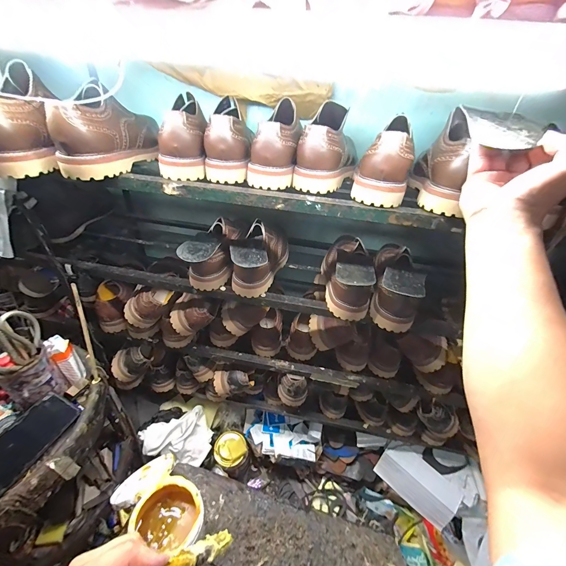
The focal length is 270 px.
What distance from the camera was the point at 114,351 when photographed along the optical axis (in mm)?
842

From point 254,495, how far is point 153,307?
0.457m

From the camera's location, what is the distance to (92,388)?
1.920 feet

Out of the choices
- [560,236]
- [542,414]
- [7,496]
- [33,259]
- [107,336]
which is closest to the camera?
[542,414]

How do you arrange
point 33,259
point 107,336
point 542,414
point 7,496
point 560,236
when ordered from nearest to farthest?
point 542,414 → point 560,236 → point 7,496 → point 33,259 → point 107,336

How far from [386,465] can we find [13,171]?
1192 mm

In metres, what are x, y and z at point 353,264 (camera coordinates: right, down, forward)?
(0.149, -0.039, 0.564)

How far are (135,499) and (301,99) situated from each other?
833 mm

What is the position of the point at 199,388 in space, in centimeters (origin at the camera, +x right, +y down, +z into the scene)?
(-28.4, 35.9, 90.6)

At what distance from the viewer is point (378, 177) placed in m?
0.423

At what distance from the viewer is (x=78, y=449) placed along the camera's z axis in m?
0.524

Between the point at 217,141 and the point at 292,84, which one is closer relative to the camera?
the point at 217,141

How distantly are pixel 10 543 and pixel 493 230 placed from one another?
0.996 metres

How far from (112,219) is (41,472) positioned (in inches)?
28.14

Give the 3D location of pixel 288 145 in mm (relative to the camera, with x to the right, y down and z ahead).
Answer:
(9, -245, 476)

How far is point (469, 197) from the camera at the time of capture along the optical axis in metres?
0.307

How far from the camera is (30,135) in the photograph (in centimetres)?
45.7

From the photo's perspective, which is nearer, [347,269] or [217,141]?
[217,141]

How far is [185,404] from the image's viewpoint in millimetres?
965

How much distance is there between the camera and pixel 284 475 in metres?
0.935

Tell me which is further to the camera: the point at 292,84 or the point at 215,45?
the point at 292,84

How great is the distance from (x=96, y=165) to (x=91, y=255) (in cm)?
49.5

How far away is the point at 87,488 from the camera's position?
2.066 feet
